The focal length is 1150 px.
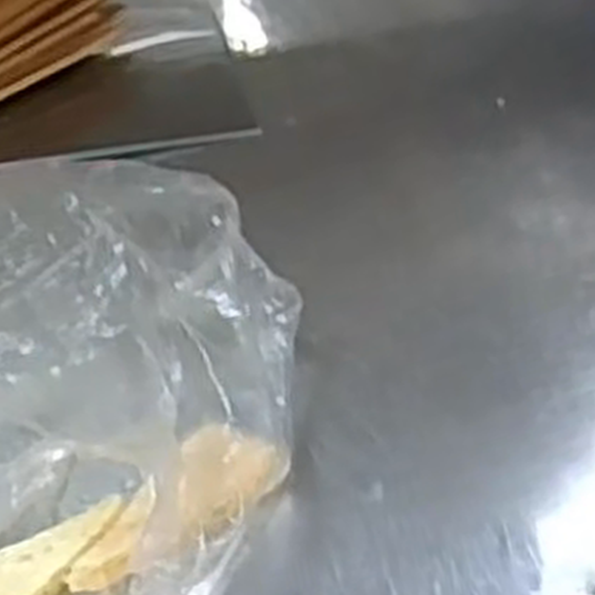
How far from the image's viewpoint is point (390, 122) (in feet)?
1.766

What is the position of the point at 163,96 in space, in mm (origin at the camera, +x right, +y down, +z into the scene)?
(-58, -87, 532)

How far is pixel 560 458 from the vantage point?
38.5cm

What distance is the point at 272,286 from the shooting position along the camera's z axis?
0.409 m

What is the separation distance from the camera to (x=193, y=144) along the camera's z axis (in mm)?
511

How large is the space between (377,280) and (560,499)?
121 mm

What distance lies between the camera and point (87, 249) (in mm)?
349

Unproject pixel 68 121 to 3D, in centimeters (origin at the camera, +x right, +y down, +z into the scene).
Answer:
(-9.5, -7.3, 51.8)

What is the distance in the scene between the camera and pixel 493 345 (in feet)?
1.396

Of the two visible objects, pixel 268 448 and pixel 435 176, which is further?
pixel 435 176

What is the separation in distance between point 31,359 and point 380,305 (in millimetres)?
152

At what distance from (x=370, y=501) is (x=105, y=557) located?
8.6cm

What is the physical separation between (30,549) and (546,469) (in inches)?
6.59

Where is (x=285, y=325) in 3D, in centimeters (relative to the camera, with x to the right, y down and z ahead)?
(-0.4, 1.0, 40.6)

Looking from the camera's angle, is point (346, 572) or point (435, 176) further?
point (435, 176)

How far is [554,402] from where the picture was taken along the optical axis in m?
0.403

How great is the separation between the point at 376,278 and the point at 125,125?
0.454 feet

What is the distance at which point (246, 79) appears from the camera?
55.2cm

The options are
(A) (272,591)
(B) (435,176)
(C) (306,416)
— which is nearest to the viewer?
(A) (272,591)

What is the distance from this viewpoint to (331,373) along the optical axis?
415 millimetres

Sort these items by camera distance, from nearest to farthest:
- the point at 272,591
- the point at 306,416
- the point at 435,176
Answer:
the point at 272,591, the point at 306,416, the point at 435,176

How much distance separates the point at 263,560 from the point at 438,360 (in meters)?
0.104

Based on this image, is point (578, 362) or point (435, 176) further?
point (435, 176)
